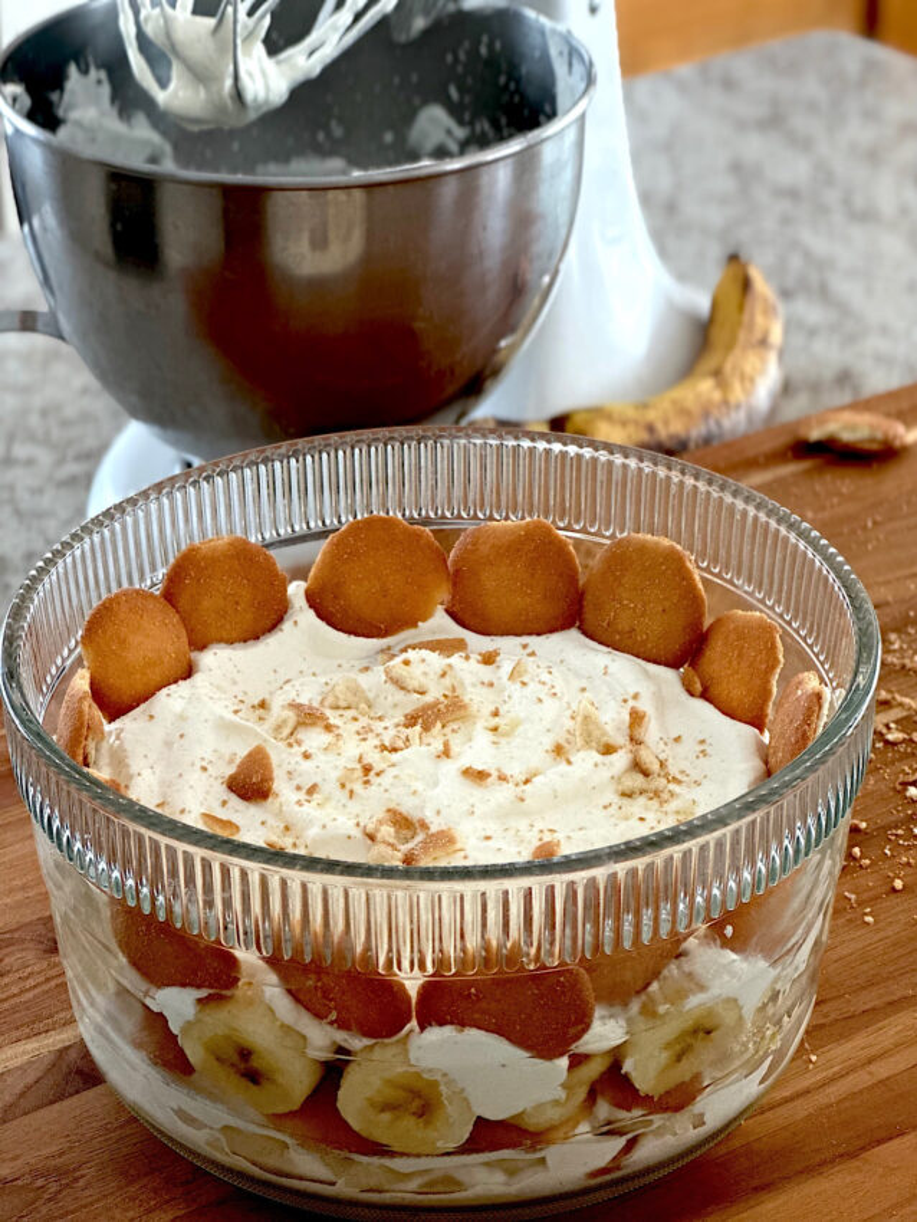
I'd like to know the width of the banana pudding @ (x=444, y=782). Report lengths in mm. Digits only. 191
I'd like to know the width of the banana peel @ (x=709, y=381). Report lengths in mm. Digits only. 35
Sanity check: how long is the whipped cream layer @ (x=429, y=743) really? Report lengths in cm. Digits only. 16.2
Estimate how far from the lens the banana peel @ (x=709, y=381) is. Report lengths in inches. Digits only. 43.0
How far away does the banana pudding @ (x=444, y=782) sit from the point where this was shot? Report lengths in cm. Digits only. 65.4
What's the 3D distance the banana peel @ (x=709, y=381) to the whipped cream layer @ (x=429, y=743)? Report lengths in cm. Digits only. 45.1
